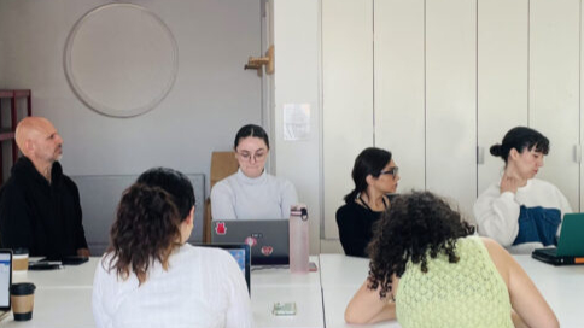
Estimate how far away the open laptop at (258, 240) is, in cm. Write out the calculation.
Endpoints: (210, 241), (289, 241)
True size ~ 33.6 cm
Size in pixels = 289 - 210 = 79 px
Focal length ~ 1100 px
Depth = focal length * true size / size in pixels = 1100 * 33.6 / 79 = 467.8 cm
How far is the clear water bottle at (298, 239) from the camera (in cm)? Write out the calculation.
Endpoints: (299, 204), (299, 273)
True size ~ 28.3 cm
Size in pixels = 273 - 204 = 69 px
Depth = focal length * true size / size in pixels = 1100 * 28.3 / 69 = 451.2 cm
